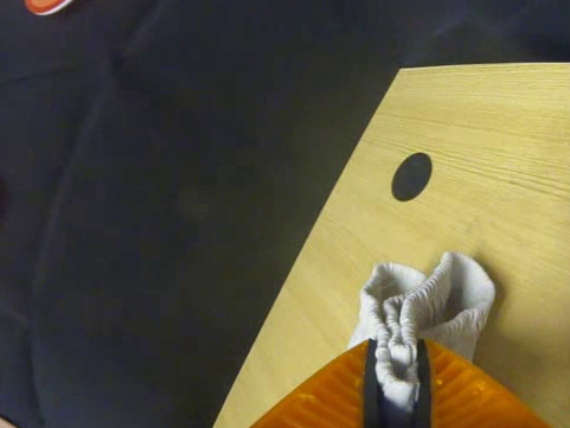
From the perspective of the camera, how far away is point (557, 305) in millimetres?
171

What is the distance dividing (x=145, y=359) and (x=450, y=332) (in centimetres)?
47.2

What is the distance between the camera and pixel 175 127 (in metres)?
0.374

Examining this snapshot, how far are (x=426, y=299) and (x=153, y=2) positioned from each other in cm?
36.4

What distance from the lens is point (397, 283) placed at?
0.586 feet

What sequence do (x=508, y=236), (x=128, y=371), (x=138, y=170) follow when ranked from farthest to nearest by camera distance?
(x=128, y=371) > (x=138, y=170) > (x=508, y=236)

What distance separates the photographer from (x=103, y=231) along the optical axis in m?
0.398

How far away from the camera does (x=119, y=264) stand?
42.3 cm

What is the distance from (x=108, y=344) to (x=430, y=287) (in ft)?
1.524

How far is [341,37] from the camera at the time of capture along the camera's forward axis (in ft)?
1.273

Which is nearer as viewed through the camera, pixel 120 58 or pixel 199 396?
pixel 120 58

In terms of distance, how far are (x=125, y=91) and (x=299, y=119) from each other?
19.9 centimetres

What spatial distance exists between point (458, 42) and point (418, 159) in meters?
0.256

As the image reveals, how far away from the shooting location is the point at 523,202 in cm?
22.1

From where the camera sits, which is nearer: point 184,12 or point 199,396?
point 184,12

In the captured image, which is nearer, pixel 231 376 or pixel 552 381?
pixel 552 381

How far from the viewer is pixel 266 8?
13.47 inches

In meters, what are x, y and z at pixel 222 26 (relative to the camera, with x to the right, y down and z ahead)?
(-0.075, -0.207, 0.338)

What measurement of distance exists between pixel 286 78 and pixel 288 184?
0.141 metres

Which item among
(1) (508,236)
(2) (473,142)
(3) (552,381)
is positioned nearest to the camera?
(3) (552,381)

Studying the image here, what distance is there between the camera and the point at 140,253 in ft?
1.397

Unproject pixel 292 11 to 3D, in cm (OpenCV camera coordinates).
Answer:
(-0.6, -24.2, 35.3)

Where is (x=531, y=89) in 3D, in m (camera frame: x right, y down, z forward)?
(0.199, -0.117, 0.248)
